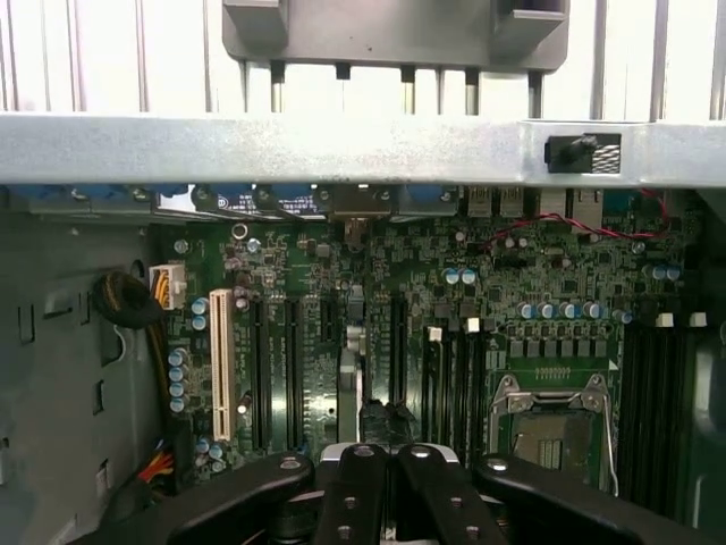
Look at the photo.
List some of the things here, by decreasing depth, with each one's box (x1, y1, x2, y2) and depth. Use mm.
- black memory slot: [468, 334, 488, 464]; 271 mm
- black memory slot: [451, 330, 470, 466]; 266 mm
- blue capacitor: [666, 265, 682, 282]; 264 mm
- green motherboard: [159, 207, 700, 489]; 264 mm
- black memory slot: [251, 301, 271, 450]; 263 mm
- blue capacitor: [209, 443, 223, 460]; 263 mm
- black memory slot: [389, 295, 407, 404]; 262 mm
- blue capacitor: [195, 438, 210, 454]; 261 mm
- black memory slot: [285, 300, 304, 450]; 261 mm
- blue capacitor: [444, 268, 461, 285]; 260 mm
- blue capacitor: [169, 397, 186, 413]; 257 mm
- blue capacitor: [169, 382, 185, 397]; 256 mm
- blue capacitor: [168, 366, 185, 383]; 256 mm
- blue capacitor: [168, 347, 188, 367]; 256 mm
- blue capacitor: [192, 316, 206, 332]; 254 mm
- blue capacitor: [191, 297, 210, 316]; 254 mm
- white expansion slot: [209, 288, 236, 441]; 251 mm
- white power connector: [150, 263, 187, 310]; 240 mm
- black cable bundle: [92, 271, 164, 329]; 200 mm

